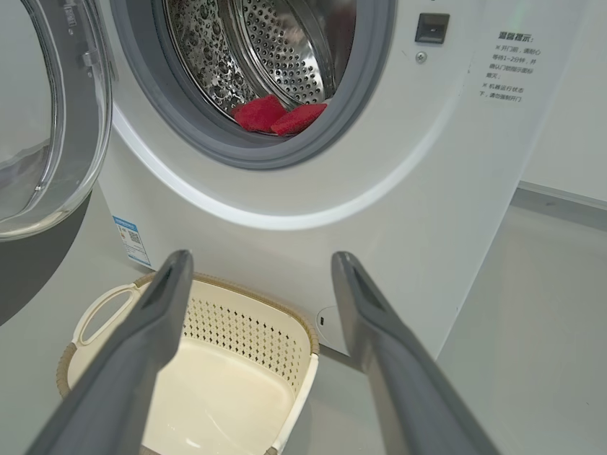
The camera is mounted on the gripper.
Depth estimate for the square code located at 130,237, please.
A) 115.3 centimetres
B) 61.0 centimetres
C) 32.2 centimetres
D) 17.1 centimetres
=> B)
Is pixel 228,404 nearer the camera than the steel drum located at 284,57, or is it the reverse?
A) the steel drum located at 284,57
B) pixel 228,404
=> B)
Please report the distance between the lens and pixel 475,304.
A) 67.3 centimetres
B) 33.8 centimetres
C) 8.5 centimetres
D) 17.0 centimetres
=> A)
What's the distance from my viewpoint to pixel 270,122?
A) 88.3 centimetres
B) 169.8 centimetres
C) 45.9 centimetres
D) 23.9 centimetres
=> C)
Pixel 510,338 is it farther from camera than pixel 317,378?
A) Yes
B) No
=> A)
